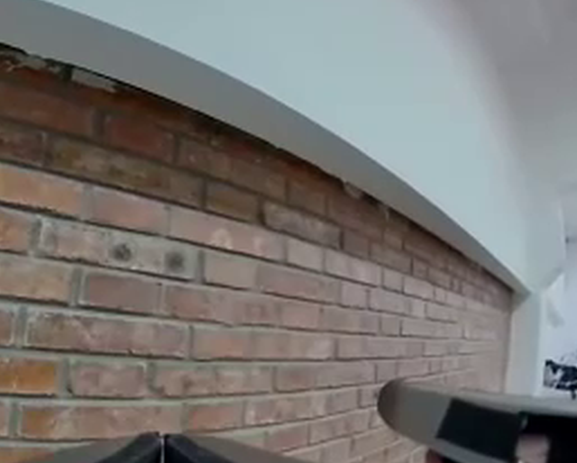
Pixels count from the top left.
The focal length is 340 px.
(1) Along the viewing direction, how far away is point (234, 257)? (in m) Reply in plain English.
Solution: About 0.568 meters.
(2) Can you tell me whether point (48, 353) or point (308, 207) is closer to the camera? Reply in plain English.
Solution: Point (48, 353), I think.
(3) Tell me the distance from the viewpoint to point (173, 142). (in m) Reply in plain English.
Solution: Close to 0.512 meters.
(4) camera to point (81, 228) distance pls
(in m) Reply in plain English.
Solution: I'd estimate 0.384 meters.
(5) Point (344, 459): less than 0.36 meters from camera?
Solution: nope
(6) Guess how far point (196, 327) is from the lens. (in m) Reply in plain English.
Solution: Estimated at 0.492 meters.
